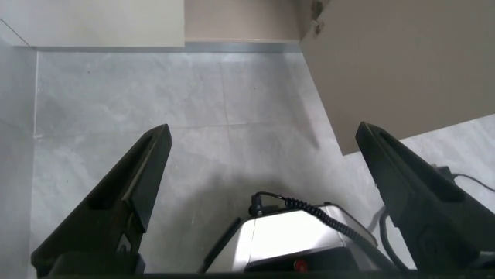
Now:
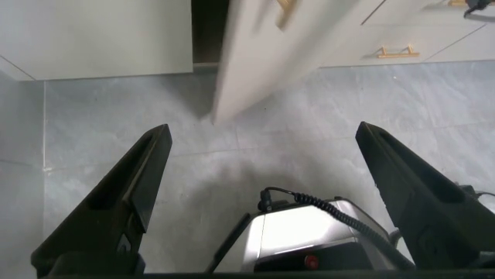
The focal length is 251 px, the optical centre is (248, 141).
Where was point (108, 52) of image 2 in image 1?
[103, 17]
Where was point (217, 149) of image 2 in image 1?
[207, 123]
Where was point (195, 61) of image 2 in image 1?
[186, 35]
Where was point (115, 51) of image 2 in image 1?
[110, 17]
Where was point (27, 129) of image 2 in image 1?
[19, 93]
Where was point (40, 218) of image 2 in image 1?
[29, 183]
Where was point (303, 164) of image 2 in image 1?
[290, 142]
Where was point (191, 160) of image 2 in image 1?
[181, 133]
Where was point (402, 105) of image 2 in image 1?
hidden
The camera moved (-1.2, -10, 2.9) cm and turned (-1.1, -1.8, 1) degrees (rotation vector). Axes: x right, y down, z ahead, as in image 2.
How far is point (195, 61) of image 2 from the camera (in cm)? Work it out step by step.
In image 1: (186, 35)
Lens distortion: small
With the camera's turn undone = (186, 35) rotated by (1.1, 1.8, -1) degrees = (192, 31)
Disparity in y = 31 − 61 = -30 px
Pixels from centre = 31 − 141 = -110 px
Depth = (focal length × move down − pixels from centre × move ahead) ÷ disparity = (251 × (-10) − (-110) × 2.9) ÷ (-30) = (-2510 − (-319)) ÷ (-30) = -2191 ÷ (-30) = 73.0 cm
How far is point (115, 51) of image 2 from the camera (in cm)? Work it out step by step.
In image 1: (110, 17)
Lens distortion: small
With the camera's turn undone = (110, 17) rotated by (1.1, 1.8, -1) degrees = (117, 15)
Disparity in y = 15 − 51 = -36 px
Pixels from centre = 15 − 141 = -126 px
Depth = (focal length × move down − pixels from centre × move ahead) ÷ disparity = (251 × (-10) − (-126) × 2.9) ÷ (-36) = (-2510 − (-365.4)) ÷ (-36) = -2144.6 ÷ (-36) = 59.6 cm
